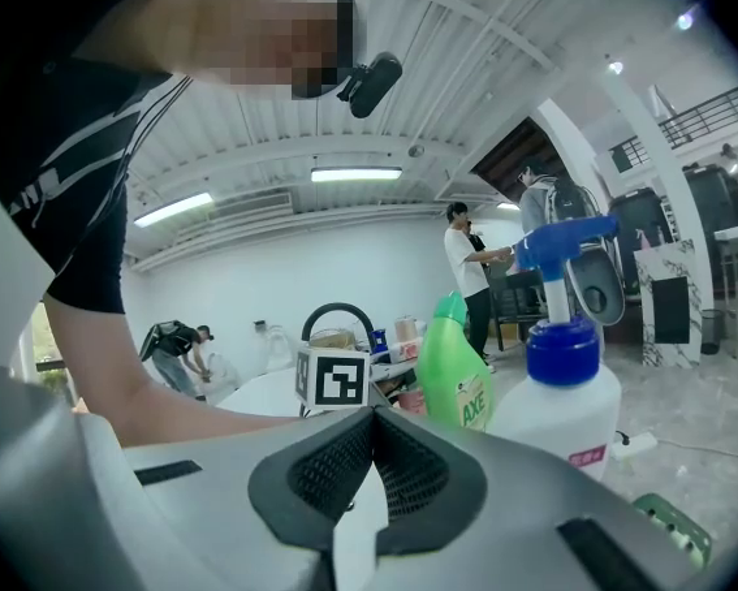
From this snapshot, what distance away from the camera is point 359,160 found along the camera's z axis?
2.582 meters

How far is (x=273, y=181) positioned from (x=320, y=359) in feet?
10.229

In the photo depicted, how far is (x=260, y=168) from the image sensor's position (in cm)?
219.6

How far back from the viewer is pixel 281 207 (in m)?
2.803

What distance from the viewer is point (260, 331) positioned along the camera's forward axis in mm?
3082

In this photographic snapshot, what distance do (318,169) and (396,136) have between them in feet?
3.666

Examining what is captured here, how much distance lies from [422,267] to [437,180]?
1696mm

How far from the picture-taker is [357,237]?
11.494 ft

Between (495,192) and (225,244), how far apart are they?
18.530ft

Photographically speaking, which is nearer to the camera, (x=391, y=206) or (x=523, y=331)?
(x=523, y=331)

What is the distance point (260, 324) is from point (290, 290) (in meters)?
0.775

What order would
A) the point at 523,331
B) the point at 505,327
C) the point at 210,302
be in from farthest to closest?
the point at 210,302 > the point at 505,327 > the point at 523,331

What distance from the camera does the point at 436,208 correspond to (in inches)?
147.38

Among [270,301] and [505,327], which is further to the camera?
[270,301]

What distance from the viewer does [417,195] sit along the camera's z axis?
140.01 inches

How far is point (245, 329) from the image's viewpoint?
303.6 cm

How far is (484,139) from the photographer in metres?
2.041

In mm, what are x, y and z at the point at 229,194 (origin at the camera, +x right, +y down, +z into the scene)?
(-1991, -1450, 2312)

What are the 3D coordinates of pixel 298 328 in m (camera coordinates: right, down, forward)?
(-1.196, 0.556, 3.190)

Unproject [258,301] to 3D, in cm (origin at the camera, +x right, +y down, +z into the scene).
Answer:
(-189.9, 8.8, 311.6)

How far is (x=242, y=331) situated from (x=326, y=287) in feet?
5.423

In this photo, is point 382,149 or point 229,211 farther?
point 229,211

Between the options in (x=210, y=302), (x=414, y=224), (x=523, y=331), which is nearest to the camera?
(x=523, y=331)
